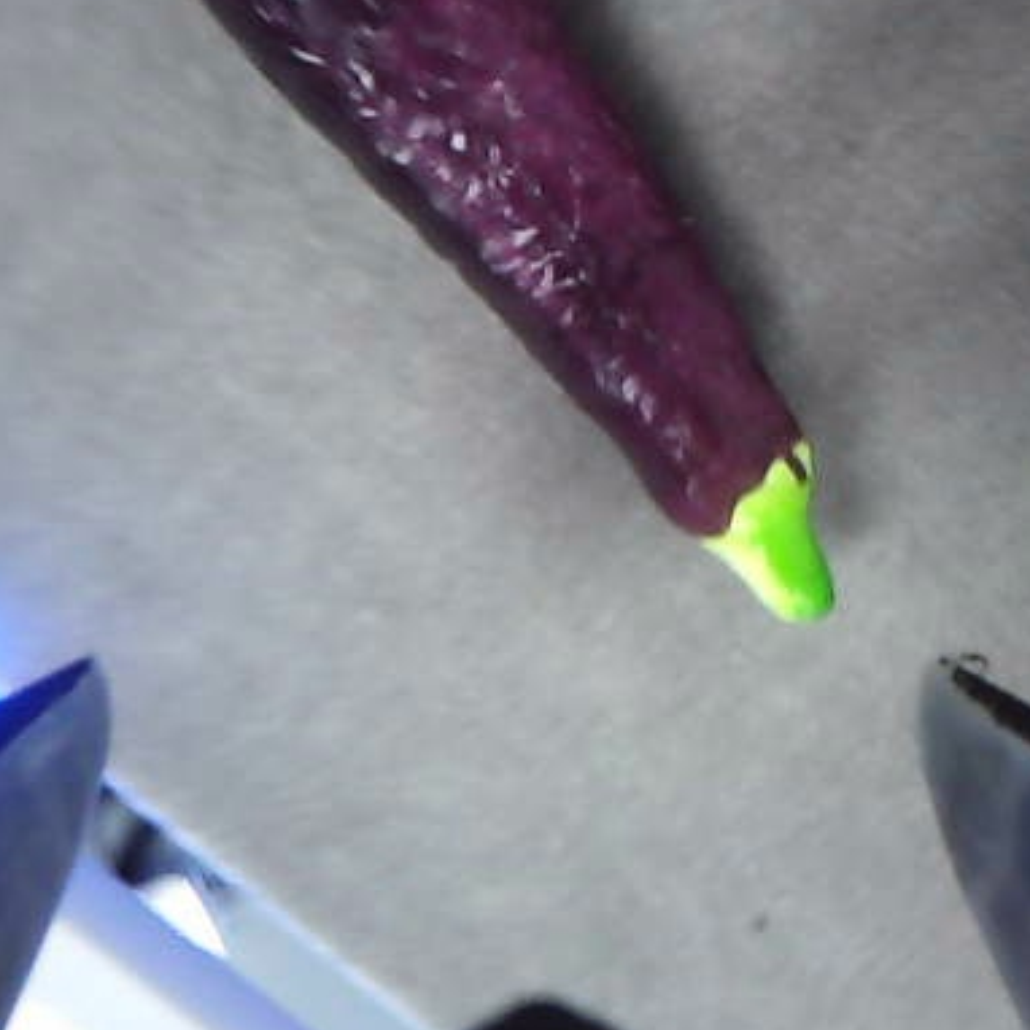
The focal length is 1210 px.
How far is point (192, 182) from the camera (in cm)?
22.8
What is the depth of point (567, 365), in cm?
21.2
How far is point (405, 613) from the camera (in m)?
0.251
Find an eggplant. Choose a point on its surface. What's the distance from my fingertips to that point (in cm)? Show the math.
Where the fingertips would meet: at (524, 688), depth ≈ 13.4 cm
Eggplant: at (475, 160), depth ≈ 19.8 cm
Forward = object depth − fingertip depth = 19.8 − 13.4 = 6.4 cm
Right of the fingertips ≈ -0.8 cm
Down from the fingertips ≈ -7.4 cm
Straight-line distance = √(forward² + right² + down²) = √(6.4² + (-0.8)² + (-7.4)²) = 9.8 cm
